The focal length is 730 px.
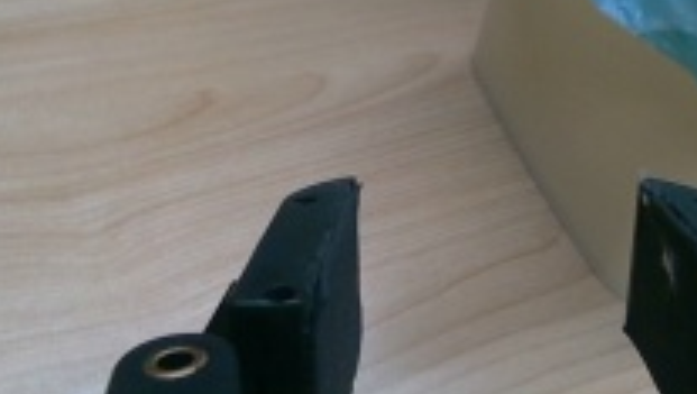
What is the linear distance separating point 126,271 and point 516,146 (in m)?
0.142

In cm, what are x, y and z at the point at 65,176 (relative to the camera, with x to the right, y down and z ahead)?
(-8.6, -0.6, 23.4)

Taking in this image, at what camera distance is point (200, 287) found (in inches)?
8.55

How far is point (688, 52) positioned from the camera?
0.528 feet

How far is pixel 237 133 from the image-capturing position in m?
0.255

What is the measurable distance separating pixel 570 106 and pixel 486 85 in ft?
0.175

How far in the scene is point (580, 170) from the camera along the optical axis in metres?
0.235

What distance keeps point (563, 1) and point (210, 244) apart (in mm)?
132

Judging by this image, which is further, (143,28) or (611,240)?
(143,28)

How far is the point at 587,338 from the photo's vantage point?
0.735ft

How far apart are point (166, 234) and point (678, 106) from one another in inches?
5.97

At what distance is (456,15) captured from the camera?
0.313 meters

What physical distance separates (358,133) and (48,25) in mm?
117

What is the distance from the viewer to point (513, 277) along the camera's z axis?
23.4 cm

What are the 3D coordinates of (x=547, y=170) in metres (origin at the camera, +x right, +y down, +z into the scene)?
(0.070, -0.010, 0.253)

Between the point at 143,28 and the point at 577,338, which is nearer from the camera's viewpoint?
the point at 577,338

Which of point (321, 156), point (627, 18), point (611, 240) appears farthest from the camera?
point (321, 156)

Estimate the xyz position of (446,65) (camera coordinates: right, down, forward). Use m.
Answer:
(0.040, -0.053, 0.293)

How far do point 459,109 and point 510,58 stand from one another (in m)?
0.029

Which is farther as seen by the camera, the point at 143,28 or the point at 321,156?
the point at 143,28

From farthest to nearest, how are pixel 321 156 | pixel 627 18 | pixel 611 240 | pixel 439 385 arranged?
1. pixel 321 156
2. pixel 611 240
3. pixel 439 385
4. pixel 627 18

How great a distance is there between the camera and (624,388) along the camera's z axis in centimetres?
21.5

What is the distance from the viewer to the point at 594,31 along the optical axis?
0.694 ft
